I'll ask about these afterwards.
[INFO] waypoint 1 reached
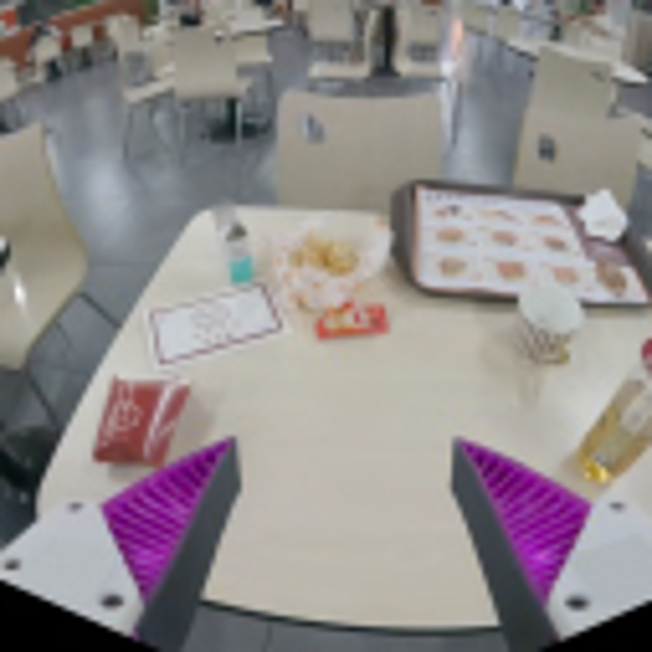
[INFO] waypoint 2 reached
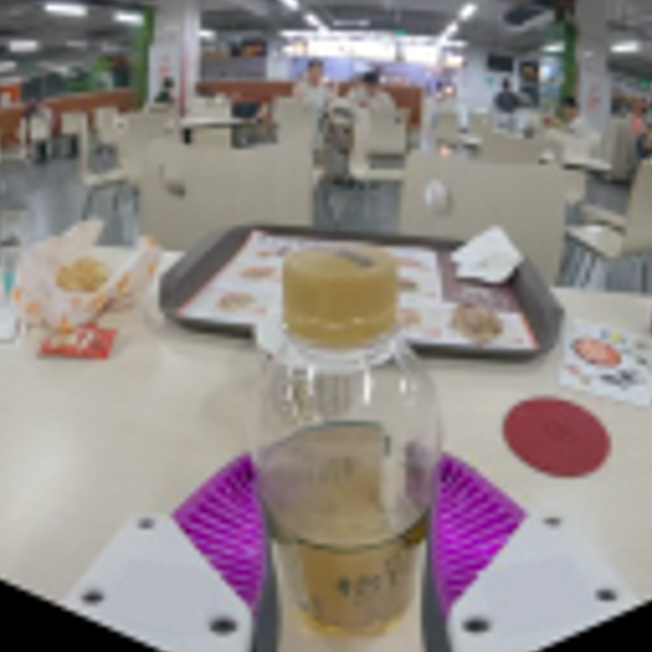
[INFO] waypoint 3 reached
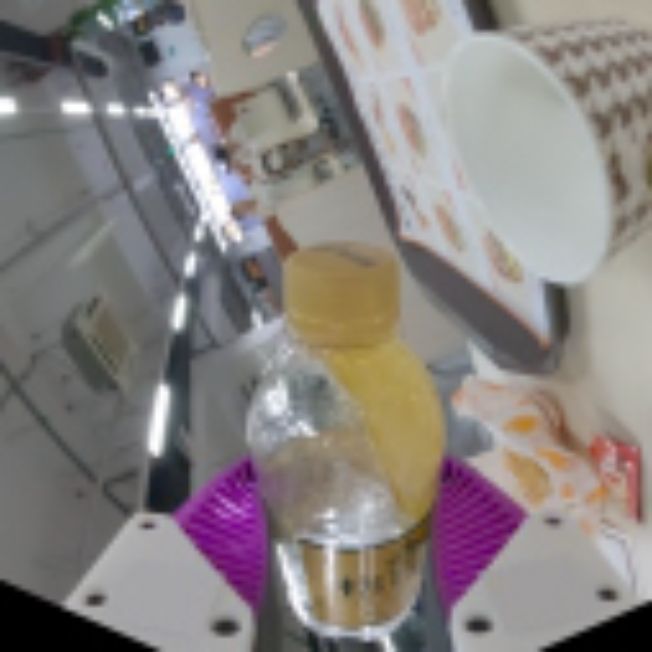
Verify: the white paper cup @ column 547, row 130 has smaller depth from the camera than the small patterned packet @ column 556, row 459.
yep
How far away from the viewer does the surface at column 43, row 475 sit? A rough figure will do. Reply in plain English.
The camera sees the surface at column 43, row 475 at a depth of 3190 millimeters.
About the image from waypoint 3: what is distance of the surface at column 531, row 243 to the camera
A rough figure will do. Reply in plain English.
In camera coordinates, the surface at column 531, row 243 has a depth of 133 millimeters.
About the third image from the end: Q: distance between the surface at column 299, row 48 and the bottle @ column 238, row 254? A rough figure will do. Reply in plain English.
The actual distance between the surface at column 299, row 48 and the bottle @ column 238, row 254 is close to 5042 millimeters.
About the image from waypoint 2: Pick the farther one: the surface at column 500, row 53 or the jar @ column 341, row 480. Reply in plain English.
When the surface at column 500, row 53 and the jar @ column 341, row 480 are compared by camera distance, the farther is the surface at column 500, row 53.
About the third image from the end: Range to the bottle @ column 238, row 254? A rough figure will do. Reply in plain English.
The bottle @ column 238, row 254 is at a depth of 569 millimeters.
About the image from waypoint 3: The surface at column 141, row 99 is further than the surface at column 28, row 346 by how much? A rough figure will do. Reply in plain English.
Relative to the camera, the surface at column 141, row 99 is deeper than the surface at column 28, row 346 by 2679 millimeters.
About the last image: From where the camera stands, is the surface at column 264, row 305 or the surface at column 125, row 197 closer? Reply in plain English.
Out of the surface at column 264, row 305 and the surface at column 125, row 197, closest to the camera is the surface at column 125, row 197.
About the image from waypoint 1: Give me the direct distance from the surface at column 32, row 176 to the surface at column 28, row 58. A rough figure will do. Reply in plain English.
A straight line from the surface at column 32, row 176 to the surface at column 28, row 58 would be 5824 millimeters long.
